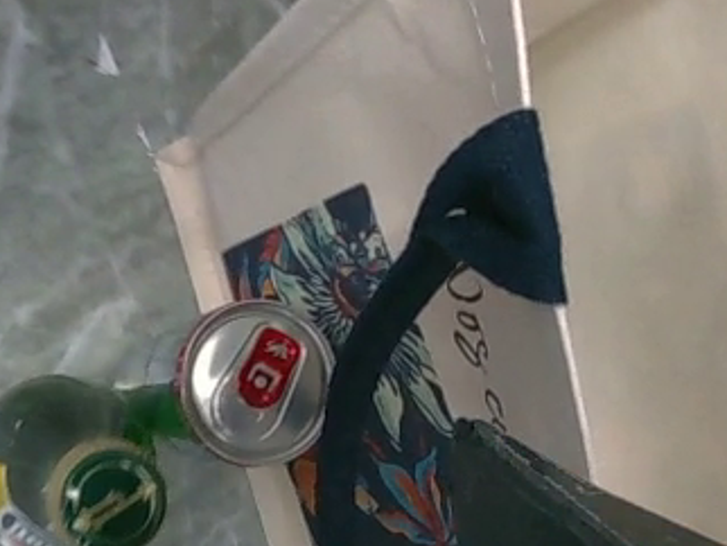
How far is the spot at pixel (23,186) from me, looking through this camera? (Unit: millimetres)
377
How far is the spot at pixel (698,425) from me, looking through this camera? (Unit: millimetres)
344
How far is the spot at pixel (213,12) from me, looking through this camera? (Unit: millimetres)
428
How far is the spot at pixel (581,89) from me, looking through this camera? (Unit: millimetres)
359
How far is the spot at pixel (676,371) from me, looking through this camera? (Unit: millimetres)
351
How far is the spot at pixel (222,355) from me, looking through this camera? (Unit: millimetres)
270
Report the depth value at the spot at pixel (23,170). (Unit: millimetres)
378
